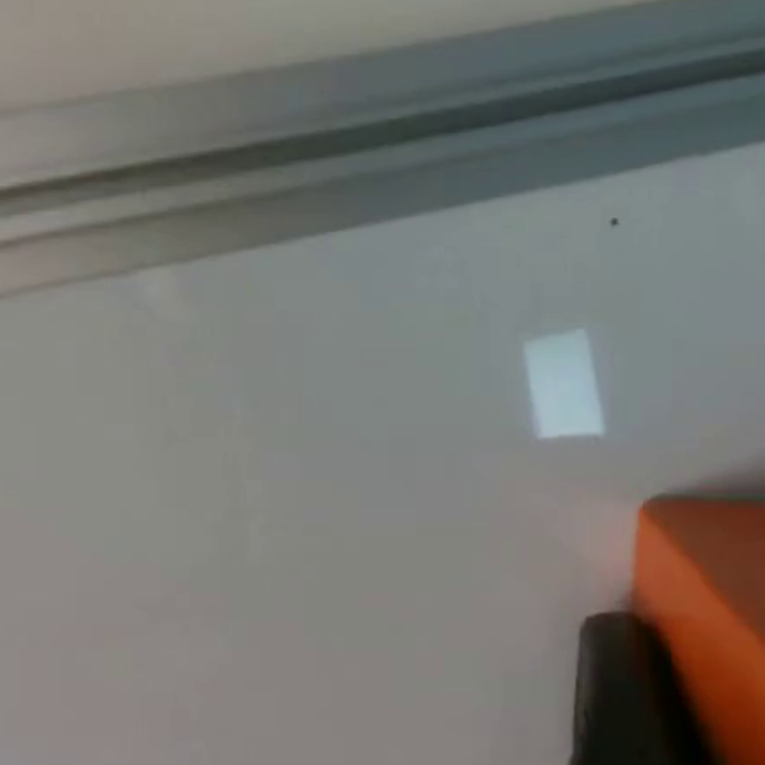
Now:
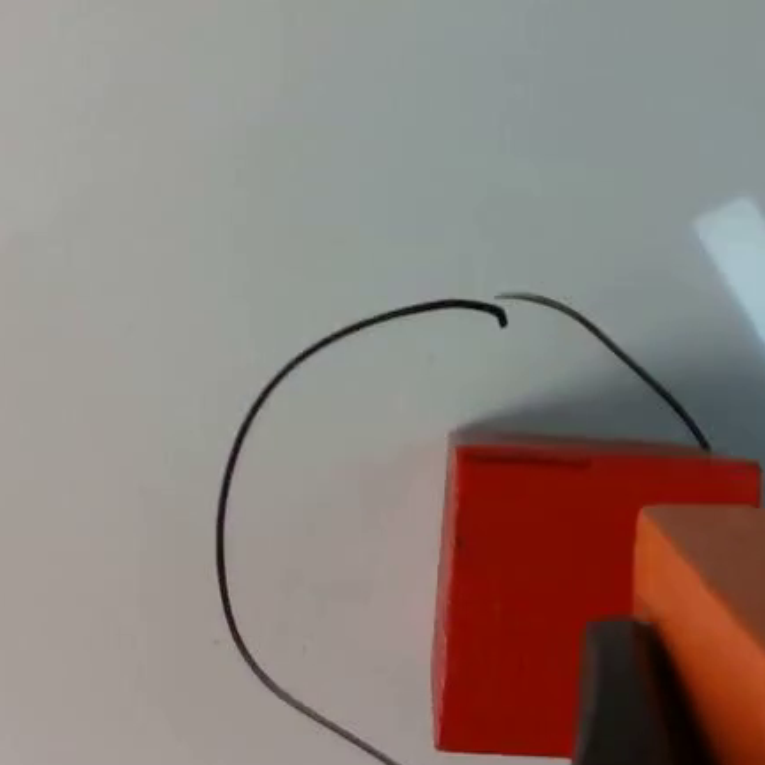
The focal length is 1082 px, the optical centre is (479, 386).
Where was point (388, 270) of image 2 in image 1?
out of view
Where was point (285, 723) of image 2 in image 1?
out of view
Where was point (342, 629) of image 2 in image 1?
out of view
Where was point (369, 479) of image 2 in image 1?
out of view
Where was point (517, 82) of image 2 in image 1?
out of view
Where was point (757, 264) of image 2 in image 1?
out of view
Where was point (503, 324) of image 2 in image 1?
out of view
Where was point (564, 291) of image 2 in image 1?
out of view
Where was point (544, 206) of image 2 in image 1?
out of view
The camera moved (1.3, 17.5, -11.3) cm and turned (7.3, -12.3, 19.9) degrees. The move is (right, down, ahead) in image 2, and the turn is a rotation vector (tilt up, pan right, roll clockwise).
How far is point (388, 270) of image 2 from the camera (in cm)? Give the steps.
Match in image 1: out of view, so can't triangulate
Depth by eye ~ 23.1 cm
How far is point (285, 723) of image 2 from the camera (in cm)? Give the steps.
Match in image 1: out of view, so can't triangulate
Depth by eye ~ 22.7 cm
